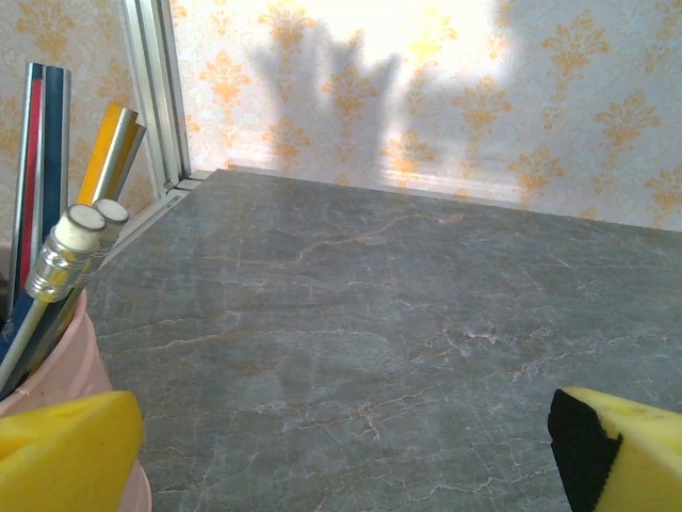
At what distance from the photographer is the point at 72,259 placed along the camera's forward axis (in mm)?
82

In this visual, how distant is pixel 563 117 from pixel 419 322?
28.8 cm

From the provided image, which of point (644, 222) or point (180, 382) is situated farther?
point (644, 222)

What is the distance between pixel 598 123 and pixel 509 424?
344 mm

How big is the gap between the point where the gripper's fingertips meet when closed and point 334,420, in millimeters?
141

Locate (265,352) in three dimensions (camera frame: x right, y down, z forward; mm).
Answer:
(-44, 60, 262)

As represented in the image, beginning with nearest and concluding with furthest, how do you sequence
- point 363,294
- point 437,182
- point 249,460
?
1. point 249,460
2. point 363,294
3. point 437,182

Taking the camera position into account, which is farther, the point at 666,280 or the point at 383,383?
the point at 666,280

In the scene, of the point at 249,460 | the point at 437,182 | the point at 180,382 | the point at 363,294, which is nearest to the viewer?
the point at 249,460

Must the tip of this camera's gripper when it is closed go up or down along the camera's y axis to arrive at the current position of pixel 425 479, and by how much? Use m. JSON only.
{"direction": "down", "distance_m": 0.072}

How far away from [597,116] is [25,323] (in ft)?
1.613

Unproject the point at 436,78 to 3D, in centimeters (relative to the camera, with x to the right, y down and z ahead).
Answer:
(10.3, -18.3, 42.8)

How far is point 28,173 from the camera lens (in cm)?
13.3

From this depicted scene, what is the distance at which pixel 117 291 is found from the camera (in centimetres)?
30.4

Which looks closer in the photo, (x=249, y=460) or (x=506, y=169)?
(x=249, y=460)

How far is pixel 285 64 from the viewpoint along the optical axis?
45.0 centimetres

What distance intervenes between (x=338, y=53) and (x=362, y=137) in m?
0.091

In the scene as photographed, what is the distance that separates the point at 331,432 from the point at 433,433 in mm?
54

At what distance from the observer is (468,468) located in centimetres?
20.5

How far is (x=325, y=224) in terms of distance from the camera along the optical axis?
0.404m

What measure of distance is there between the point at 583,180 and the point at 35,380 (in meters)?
0.506

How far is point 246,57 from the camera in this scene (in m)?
0.453

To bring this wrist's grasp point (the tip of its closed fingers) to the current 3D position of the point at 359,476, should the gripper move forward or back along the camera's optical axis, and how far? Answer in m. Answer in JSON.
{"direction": "forward", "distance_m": 0.106}

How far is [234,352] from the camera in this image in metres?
0.261

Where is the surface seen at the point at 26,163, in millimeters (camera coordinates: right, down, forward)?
(-99, -30, 132)

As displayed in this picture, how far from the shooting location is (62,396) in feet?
0.382

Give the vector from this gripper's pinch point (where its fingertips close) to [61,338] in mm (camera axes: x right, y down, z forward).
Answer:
(-75, -13, 18)
